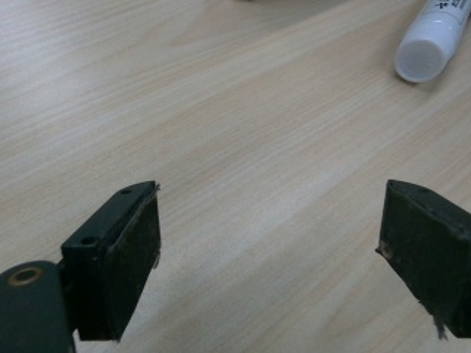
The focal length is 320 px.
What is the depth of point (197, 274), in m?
0.124
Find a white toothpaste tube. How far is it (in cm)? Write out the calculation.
Pixel: (429, 46)
Endpoints: (411, 26), (456, 48)
Apparent size = sqrt((456 - 411)**2 + (48 - 26)**2) = 50 px
Actual size ~ 2.8 cm
Depth = focal length * actual size / apparent size = 320 * 2.8 / 50 = 17.9 cm
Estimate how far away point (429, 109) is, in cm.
18.3
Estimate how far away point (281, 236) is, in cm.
13.5
